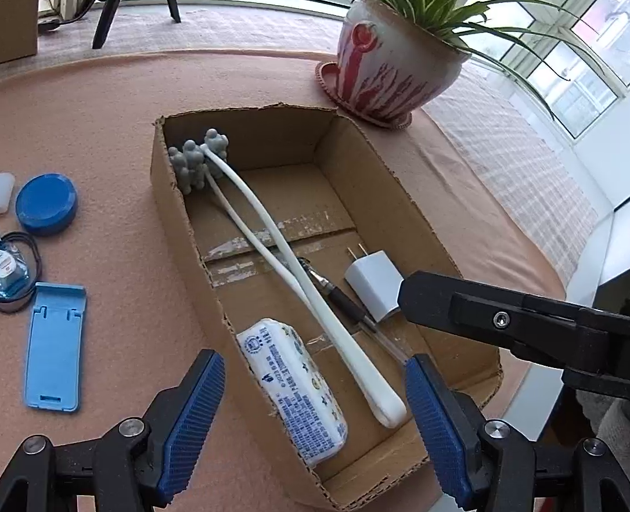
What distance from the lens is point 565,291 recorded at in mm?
451

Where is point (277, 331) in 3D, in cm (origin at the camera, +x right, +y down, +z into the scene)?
(-1.8, 3.6, 16.9)

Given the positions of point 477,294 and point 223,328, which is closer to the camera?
point 477,294

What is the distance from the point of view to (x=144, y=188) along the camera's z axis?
251 mm

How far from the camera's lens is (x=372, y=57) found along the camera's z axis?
1.143 ft

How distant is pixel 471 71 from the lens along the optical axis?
0.954 m

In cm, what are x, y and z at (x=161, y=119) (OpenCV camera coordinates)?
(-9.8, -8.8, 20.5)

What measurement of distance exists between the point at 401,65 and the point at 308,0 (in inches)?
16.43

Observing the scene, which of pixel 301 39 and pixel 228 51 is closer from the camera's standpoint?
pixel 228 51

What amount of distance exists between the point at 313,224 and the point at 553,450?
246mm

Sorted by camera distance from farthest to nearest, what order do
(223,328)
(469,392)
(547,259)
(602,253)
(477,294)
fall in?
(602,253)
(547,259)
(469,392)
(223,328)
(477,294)

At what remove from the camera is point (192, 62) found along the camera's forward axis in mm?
359

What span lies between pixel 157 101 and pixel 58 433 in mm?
295

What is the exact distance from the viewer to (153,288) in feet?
0.709

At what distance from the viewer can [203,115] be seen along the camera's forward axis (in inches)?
8.94

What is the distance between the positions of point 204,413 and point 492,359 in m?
0.212

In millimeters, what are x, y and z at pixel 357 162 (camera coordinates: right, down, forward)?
(36, -80, 298)

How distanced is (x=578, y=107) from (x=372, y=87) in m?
1.501

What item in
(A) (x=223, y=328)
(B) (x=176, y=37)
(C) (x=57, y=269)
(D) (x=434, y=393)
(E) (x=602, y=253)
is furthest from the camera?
(E) (x=602, y=253)

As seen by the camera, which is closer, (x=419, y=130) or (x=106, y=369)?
(x=106, y=369)

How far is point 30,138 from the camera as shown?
0.733 feet

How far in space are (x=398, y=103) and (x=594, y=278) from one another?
22.21 inches

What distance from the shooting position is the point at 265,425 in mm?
162
